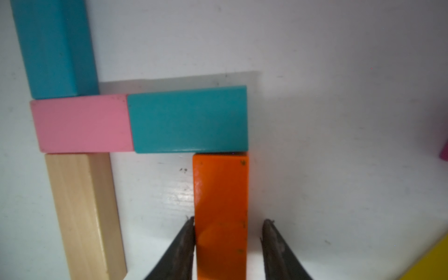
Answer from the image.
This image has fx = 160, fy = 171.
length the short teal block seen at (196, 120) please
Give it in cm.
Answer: 5.9 cm
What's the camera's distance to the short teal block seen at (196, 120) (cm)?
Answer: 7.7 cm
